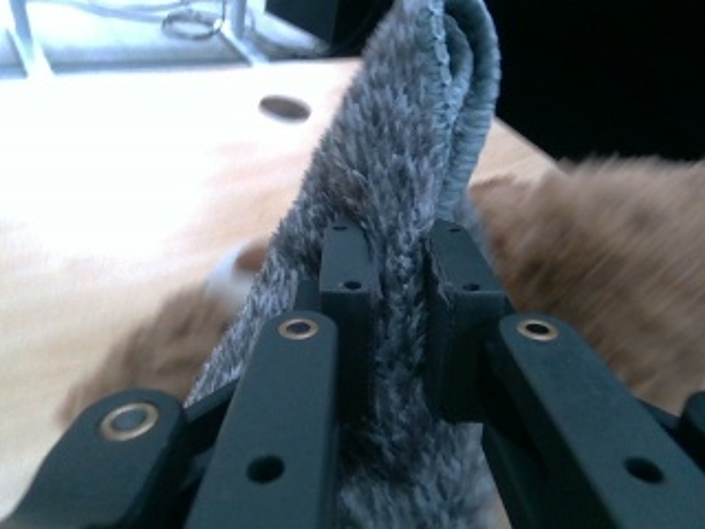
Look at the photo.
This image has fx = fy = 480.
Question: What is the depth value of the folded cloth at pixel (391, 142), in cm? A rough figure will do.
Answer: 10

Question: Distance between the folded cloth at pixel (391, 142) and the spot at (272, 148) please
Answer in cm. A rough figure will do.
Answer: 33

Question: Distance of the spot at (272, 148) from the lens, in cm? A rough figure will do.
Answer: 41

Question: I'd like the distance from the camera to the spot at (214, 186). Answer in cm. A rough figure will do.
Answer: 36

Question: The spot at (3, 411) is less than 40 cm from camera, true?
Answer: Yes

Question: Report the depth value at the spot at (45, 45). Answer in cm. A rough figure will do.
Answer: 161

